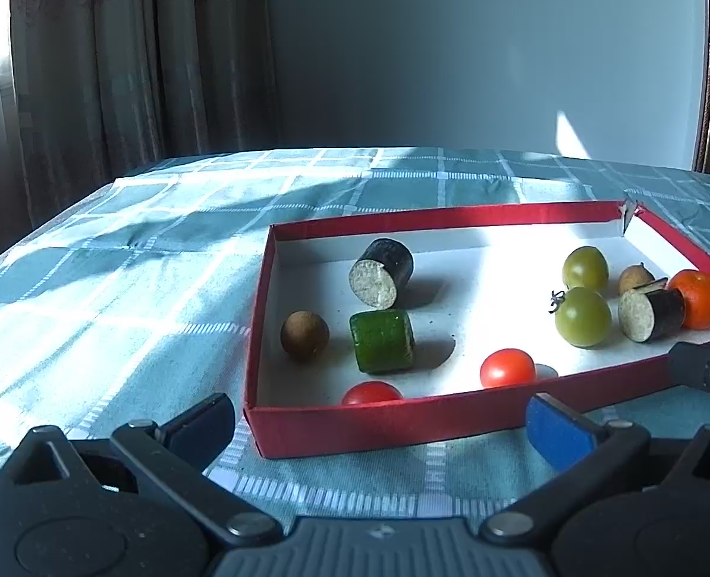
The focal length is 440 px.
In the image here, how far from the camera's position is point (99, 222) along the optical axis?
47.1 centimetres

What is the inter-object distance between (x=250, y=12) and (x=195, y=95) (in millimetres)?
411

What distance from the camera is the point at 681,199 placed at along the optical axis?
464 millimetres

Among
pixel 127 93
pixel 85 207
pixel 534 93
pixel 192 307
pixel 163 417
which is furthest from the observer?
pixel 534 93

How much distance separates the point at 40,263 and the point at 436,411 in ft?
1.40

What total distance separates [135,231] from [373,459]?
36.6cm

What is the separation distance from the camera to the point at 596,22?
2.749ft

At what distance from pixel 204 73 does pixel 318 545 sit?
130.3 centimetres

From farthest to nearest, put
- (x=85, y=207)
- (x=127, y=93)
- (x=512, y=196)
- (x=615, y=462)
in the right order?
(x=127, y=93) > (x=85, y=207) > (x=512, y=196) > (x=615, y=462)

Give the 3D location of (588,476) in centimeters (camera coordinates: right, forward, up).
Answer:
(4.3, 6.8, -3.5)

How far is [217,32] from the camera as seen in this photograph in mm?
1062

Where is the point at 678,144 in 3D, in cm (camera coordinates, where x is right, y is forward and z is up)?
(82.3, 86.8, 37.4)

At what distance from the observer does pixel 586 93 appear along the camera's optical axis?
3.095 feet

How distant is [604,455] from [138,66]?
1.04 metres

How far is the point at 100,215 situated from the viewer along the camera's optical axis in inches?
19.42

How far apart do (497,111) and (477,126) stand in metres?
0.07

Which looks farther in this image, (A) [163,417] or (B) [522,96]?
(B) [522,96]

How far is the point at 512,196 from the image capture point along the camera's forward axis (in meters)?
0.46

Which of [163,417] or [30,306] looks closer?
[163,417]

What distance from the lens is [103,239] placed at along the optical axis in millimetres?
418

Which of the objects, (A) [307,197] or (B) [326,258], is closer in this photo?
(B) [326,258]

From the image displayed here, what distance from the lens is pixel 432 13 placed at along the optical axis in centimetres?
101.8

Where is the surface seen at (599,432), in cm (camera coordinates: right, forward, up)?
(5.7, 9.0, -3.4)
